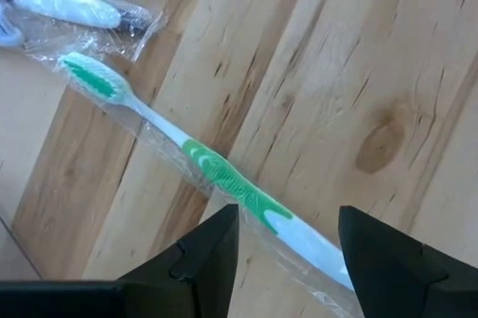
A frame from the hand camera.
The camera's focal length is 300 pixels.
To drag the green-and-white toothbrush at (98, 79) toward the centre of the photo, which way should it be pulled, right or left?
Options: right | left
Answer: right
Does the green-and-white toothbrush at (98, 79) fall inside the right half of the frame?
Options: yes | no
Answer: no
